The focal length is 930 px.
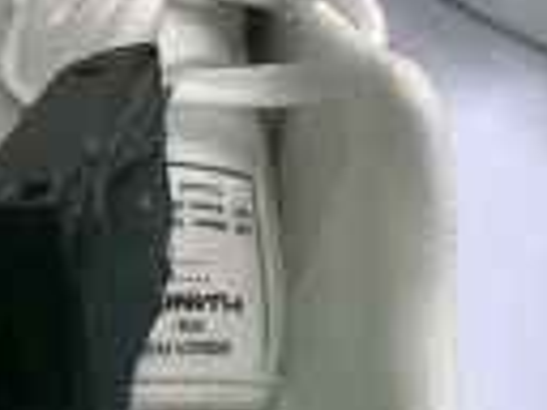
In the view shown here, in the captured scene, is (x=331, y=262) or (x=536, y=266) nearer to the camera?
(x=331, y=262)

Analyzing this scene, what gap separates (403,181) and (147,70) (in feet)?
0.18

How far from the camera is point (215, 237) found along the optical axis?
6.70 inches

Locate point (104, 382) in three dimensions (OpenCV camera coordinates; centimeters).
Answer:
(-1.5, 1.6, 8.6)

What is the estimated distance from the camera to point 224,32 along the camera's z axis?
0.652 ft

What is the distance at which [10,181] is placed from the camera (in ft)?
0.26

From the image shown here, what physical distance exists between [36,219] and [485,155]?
0.27 meters

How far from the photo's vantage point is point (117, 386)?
9.0 cm

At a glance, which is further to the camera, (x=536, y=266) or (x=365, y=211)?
(x=536, y=266)

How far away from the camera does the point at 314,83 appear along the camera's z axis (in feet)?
0.55

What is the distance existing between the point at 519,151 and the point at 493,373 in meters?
0.11

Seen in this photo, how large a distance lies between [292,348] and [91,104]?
3.79 inches

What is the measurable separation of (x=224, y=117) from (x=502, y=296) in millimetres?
140

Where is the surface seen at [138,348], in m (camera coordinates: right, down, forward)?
(-0.013, 0.014, 0.094)

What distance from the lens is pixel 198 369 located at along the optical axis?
0.522 feet

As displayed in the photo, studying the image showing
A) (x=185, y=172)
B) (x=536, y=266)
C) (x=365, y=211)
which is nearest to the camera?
(x=365, y=211)

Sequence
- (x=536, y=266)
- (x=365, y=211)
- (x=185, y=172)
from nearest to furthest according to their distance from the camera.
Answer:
(x=365, y=211) < (x=185, y=172) < (x=536, y=266)

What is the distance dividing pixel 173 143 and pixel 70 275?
98 mm

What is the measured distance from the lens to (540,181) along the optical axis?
337mm

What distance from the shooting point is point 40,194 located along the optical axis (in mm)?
80

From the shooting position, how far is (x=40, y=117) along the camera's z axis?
0.09 meters

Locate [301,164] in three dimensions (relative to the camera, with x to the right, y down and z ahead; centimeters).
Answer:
(0.6, -0.8, 19.0)
